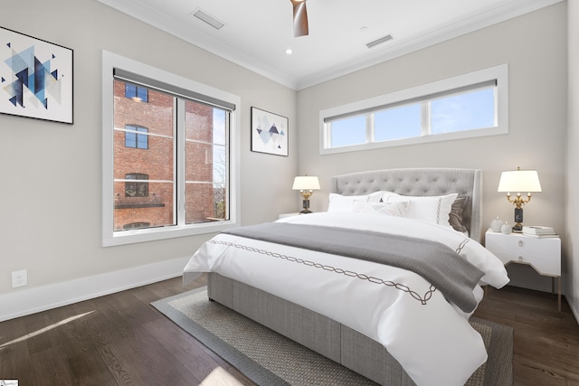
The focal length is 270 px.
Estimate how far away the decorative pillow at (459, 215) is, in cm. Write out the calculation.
Opposite edges: (459, 195), (459, 231)
True size ~ 37.8 cm
Size in pixels = 231 - 195 = 36 px
Distance from the camera = focal length * true size / size in pixels = 270 * 37.8 / 36 = 283.5 cm
